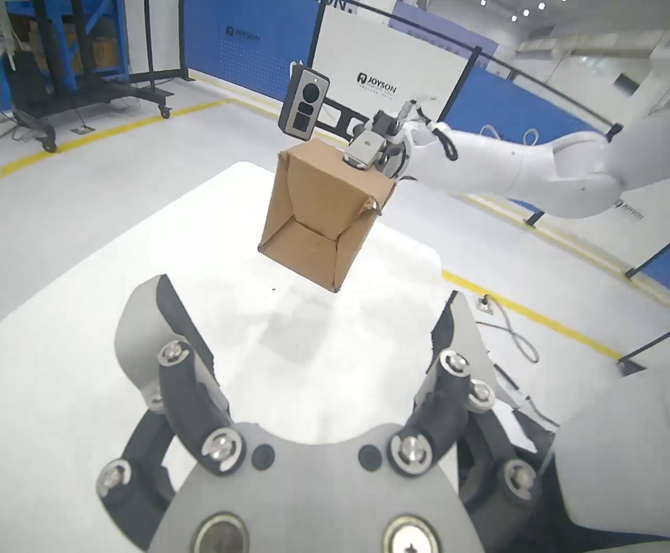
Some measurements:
the carton grip opening: 7 cm
the carton camera range: 18 cm
